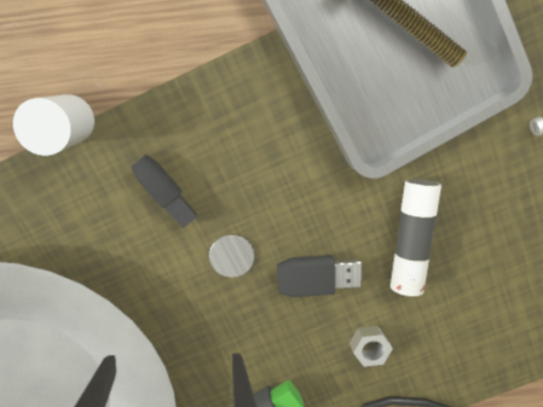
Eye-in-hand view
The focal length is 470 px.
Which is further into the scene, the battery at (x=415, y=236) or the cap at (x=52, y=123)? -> Of the battery at (x=415, y=236) and the cap at (x=52, y=123), the more distant from the viewpoint is the battery.
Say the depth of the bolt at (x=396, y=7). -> Seen from the camera, the bolt at (x=396, y=7) lies at a depth of 18 cm.
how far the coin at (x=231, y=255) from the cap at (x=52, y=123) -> From the coin at (x=231, y=255) to the cap at (x=52, y=123) it is 9 cm.
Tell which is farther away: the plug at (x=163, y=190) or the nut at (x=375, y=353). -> Given the plug at (x=163, y=190) and the nut at (x=375, y=353), the farther one from the lens is the nut.
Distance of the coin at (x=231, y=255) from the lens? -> Measured from the camera, the coin at (x=231, y=255) is 21 cm away.
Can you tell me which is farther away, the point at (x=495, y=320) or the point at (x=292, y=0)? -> Depth comparison of the point at (x=495, y=320) and the point at (x=292, y=0): the farther is the point at (x=495, y=320).
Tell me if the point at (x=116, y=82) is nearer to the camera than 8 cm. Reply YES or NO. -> NO
